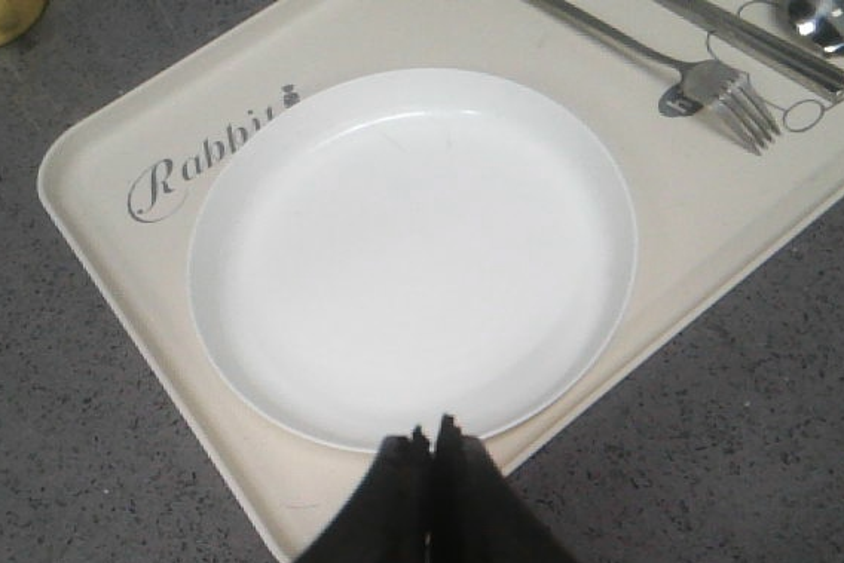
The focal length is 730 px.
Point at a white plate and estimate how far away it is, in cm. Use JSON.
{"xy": [412, 253], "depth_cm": 31.7}
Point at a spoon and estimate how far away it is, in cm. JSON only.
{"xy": [835, 25], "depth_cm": 34.6}
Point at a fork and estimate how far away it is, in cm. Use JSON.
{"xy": [712, 82], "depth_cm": 32.8}
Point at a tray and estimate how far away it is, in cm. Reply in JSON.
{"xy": [125, 179], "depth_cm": 35.6}
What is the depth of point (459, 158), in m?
0.338
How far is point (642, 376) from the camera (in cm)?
28.5
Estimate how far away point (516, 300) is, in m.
0.301
